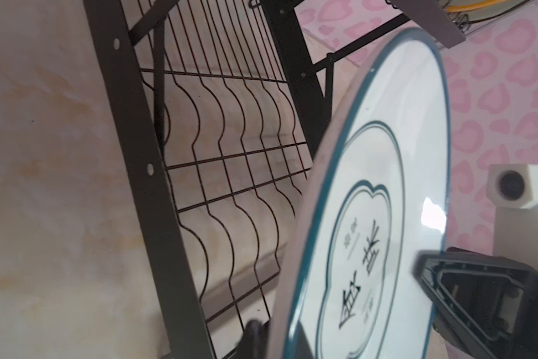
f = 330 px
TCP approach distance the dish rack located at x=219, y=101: 11.9 in.
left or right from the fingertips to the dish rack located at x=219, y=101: Left.
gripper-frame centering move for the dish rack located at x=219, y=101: Left 2.1 in / down 1.2 in.
